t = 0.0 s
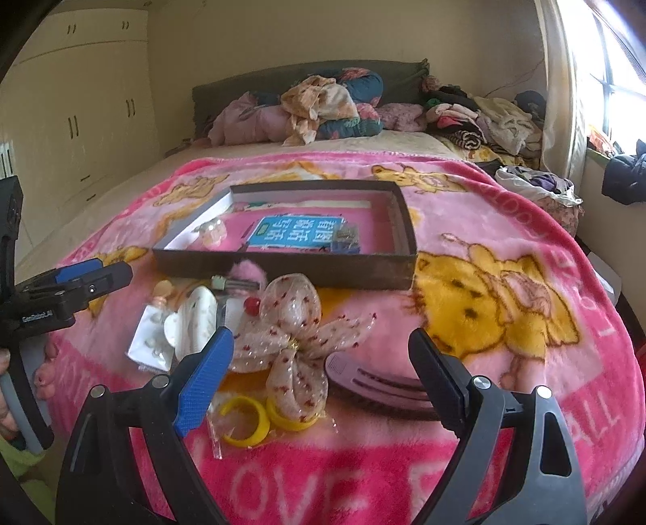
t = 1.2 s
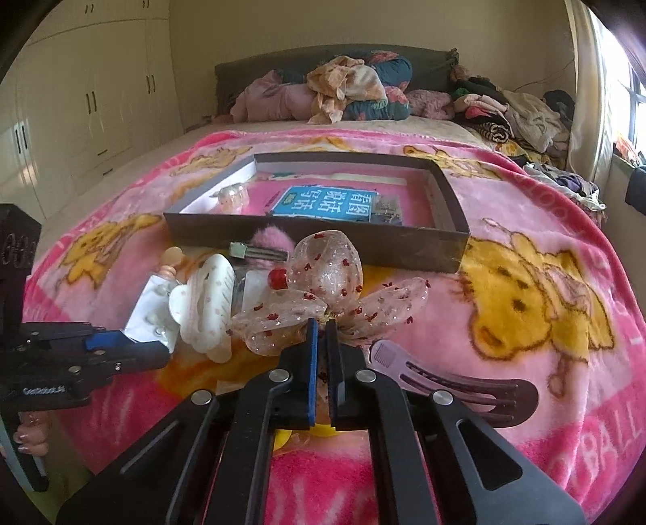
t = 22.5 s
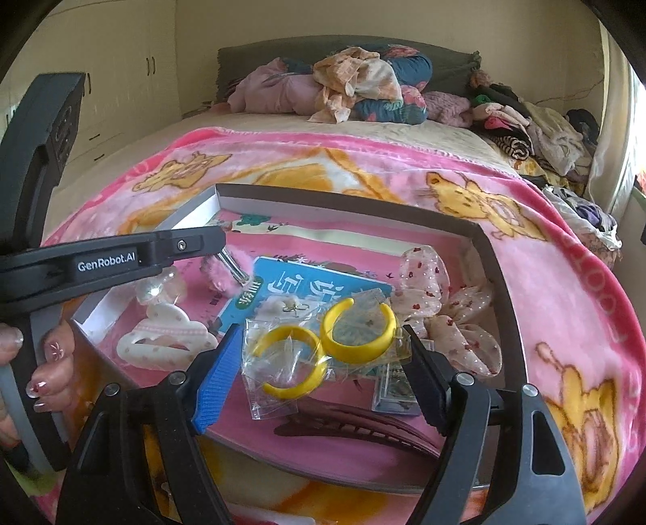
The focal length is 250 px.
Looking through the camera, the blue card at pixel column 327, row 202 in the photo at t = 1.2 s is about 29cm away.
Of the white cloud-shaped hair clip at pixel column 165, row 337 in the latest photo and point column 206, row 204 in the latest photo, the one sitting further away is point column 206, row 204 in the latest photo.
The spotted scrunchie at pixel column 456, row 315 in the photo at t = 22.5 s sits 14cm from the camera.
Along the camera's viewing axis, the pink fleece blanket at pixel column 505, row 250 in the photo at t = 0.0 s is 26cm out.
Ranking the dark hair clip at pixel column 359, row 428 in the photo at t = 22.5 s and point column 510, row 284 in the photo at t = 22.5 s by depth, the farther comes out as point column 510, row 284 in the photo at t = 22.5 s.
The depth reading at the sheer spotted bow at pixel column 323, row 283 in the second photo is 14cm.
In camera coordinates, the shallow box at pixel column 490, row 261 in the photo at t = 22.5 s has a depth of 18cm.
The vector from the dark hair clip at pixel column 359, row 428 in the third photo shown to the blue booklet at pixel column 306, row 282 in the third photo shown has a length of 12cm.
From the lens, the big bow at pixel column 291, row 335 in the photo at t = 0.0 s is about 17cm away.
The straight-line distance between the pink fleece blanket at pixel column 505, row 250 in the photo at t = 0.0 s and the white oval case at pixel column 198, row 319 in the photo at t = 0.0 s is 36cm.
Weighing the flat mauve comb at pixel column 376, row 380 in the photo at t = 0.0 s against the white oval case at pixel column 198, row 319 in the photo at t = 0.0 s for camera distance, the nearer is the flat mauve comb.
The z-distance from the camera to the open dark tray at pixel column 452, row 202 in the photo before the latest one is 22cm.
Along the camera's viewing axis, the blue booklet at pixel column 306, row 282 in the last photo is 19cm out.
